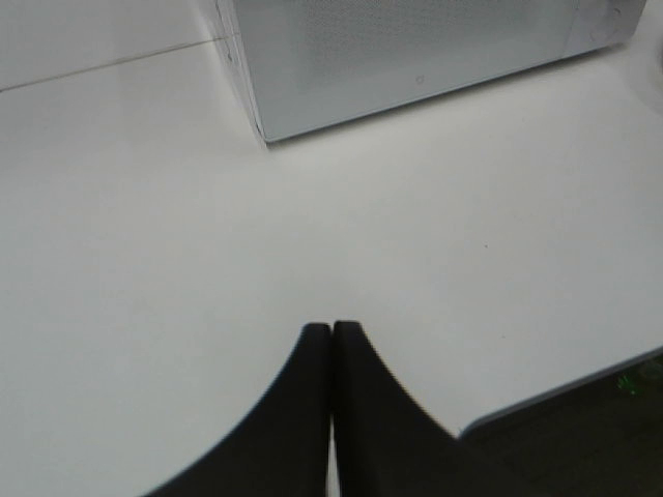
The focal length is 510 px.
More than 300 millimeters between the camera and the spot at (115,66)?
Yes.
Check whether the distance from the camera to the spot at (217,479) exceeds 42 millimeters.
Yes.
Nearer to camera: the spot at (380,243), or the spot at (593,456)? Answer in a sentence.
Checking the spot at (380,243) against the spot at (593,456), the one with less depth is the spot at (380,243).
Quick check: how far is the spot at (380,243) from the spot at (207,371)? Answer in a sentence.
Measured in 3D, the distance from the spot at (380,243) to the spot at (207,371) is 176 millimeters.
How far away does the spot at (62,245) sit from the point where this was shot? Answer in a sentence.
From where the picture was taken, the spot at (62,245) is about 476 millimeters away.
